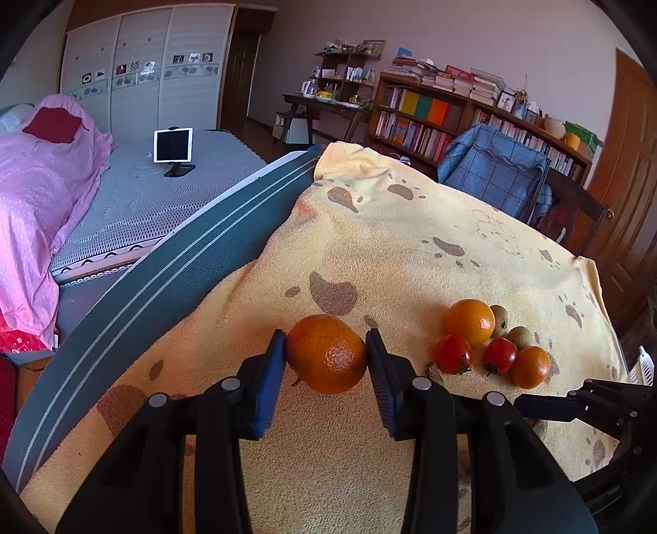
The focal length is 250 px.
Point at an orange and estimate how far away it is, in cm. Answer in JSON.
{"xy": [325, 351], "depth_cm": 10.2}
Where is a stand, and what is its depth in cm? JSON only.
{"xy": [179, 169], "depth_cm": 106.8}
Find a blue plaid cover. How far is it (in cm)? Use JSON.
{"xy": [484, 164], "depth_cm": 104.9}
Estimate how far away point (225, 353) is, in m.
0.135
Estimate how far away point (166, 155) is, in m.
0.966
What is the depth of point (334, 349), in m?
0.102
